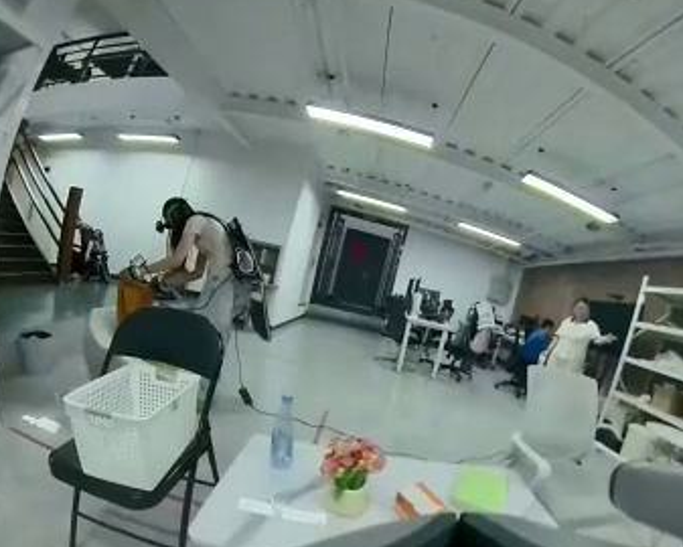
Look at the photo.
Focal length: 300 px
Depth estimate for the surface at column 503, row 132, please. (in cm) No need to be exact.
approximately 285 centimeters
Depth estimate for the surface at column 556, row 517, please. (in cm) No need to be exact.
approximately 63 centimeters
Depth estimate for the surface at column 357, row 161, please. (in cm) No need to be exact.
approximately 507 centimeters
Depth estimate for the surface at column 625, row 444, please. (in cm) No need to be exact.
approximately 167 centimeters
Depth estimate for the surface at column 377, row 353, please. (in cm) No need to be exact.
approximately 461 centimeters
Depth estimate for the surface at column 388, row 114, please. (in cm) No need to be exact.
approximately 339 centimeters
